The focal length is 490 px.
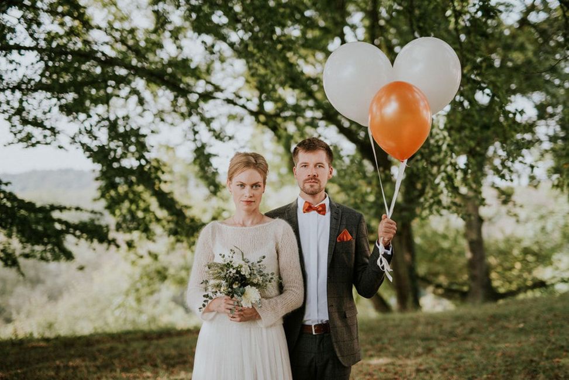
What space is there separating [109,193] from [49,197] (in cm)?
518

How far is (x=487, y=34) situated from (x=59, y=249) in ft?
21.5

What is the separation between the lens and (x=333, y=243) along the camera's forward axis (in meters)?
3.34

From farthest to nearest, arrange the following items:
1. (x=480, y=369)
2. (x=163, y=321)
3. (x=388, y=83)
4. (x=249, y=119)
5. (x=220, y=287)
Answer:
(x=163, y=321) → (x=249, y=119) → (x=480, y=369) → (x=388, y=83) → (x=220, y=287)

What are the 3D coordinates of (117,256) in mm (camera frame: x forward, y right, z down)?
(27875, -9563, 3829)

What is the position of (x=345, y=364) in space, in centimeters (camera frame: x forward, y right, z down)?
(321, 40, 115)

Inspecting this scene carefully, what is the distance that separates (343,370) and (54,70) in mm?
5284

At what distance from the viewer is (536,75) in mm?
9406

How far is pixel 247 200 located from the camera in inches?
123

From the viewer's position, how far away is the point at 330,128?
1187 centimetres

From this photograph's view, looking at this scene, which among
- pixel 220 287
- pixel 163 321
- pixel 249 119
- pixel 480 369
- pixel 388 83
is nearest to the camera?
pixel 220 287

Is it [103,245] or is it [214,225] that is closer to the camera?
[214,225]

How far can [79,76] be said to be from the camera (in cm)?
673

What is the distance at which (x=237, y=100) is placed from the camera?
9.74 metres

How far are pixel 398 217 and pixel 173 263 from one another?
1056cm

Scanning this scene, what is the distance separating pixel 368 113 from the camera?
378 cm

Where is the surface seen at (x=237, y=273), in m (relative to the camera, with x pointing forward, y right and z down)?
(2.84, -0.27, 0.49)

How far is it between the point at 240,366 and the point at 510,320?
21.3 feet

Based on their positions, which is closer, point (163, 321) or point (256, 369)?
point (256, 369)

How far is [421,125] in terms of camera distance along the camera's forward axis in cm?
338

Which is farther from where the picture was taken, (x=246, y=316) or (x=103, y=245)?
(x=103, y=245)

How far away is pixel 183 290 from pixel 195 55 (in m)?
16.8

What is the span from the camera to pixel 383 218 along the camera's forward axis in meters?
3.13
